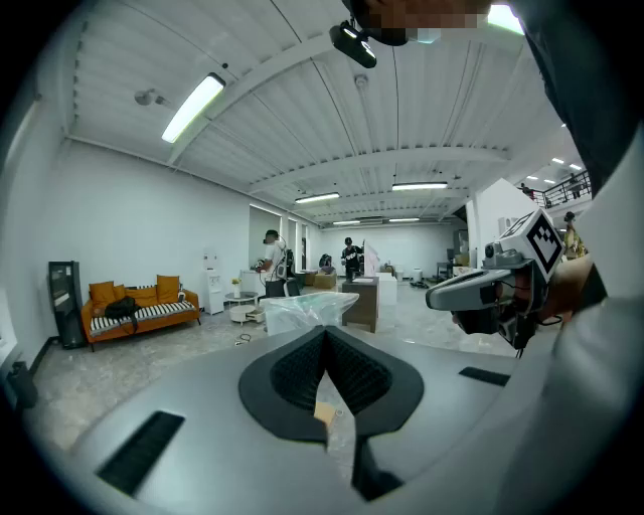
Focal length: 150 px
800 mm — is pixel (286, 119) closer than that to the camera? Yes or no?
no
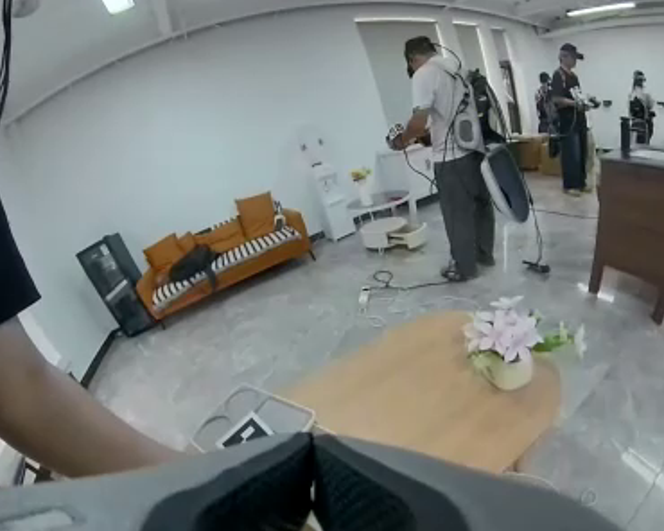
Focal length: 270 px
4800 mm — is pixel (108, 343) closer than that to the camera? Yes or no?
yes
